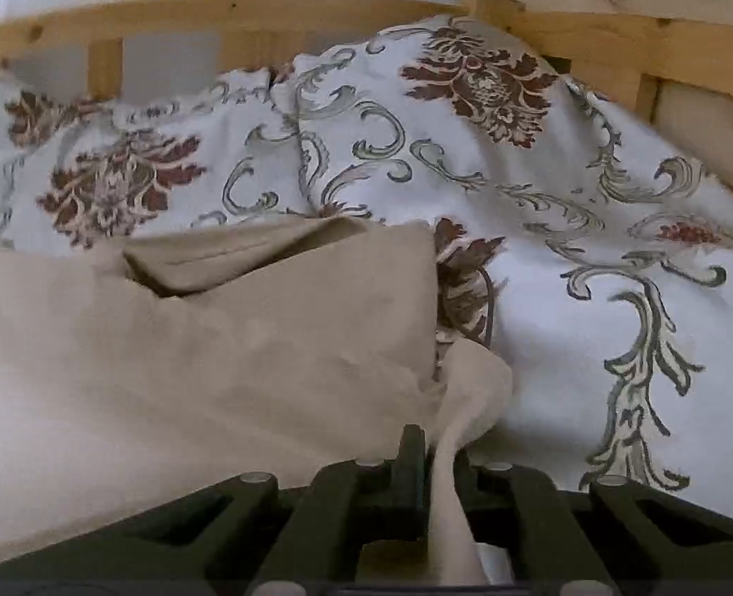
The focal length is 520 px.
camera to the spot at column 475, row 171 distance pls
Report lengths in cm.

Approx. 38.3 cm

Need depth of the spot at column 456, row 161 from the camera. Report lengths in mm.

Approx. 390 mm

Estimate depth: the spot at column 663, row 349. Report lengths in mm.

Approx. 154 mm

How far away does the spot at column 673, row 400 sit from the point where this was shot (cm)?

Approx. 14.2 cm

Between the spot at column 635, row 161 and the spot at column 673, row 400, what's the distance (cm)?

Approx. 27.9 cm

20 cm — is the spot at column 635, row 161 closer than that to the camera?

Nope

